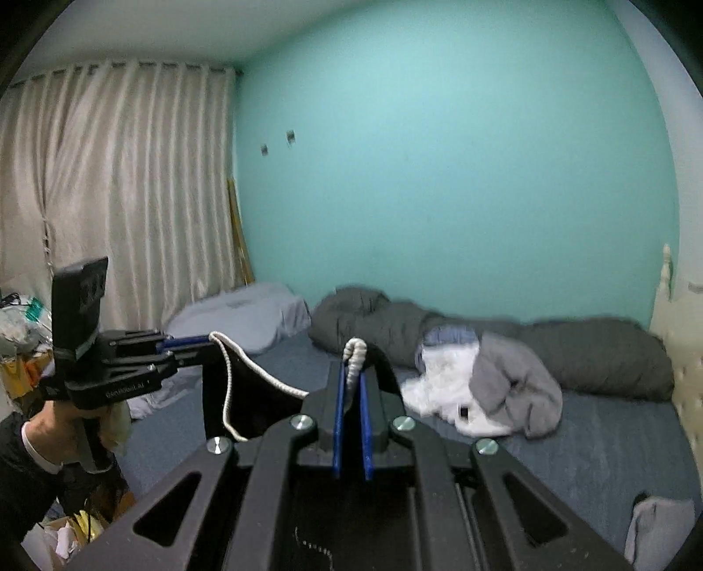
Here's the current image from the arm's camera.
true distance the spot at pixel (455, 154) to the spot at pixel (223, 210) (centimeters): 172
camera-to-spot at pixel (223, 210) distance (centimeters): 191
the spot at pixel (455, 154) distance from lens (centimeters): 111
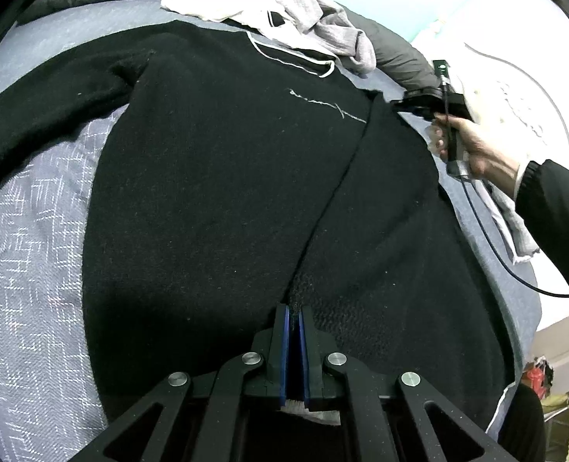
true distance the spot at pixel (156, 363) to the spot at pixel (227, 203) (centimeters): 9
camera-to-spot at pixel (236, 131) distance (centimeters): 16
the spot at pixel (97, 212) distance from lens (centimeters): 9
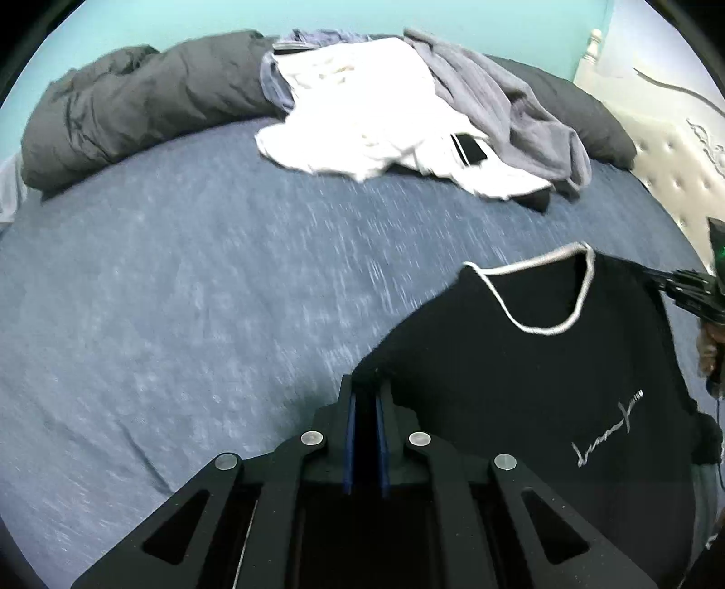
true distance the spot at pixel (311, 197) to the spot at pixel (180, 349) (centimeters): 19
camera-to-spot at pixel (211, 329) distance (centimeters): 18
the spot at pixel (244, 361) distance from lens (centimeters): 17
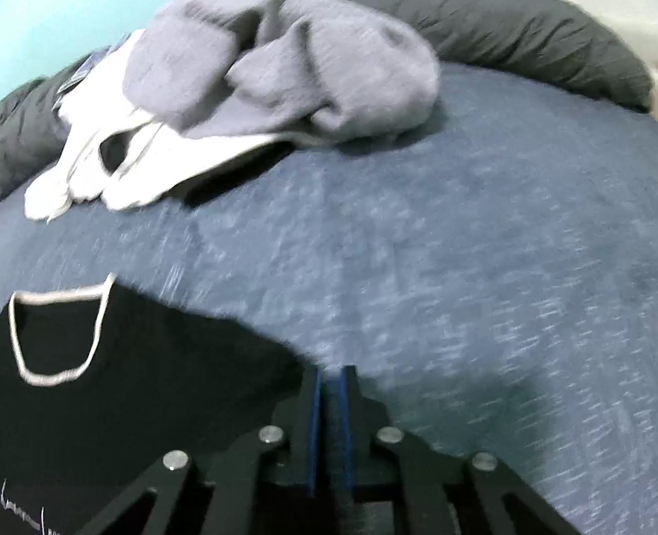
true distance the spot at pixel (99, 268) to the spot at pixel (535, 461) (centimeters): 33
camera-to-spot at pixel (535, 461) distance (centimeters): 10
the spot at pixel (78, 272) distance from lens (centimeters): 21
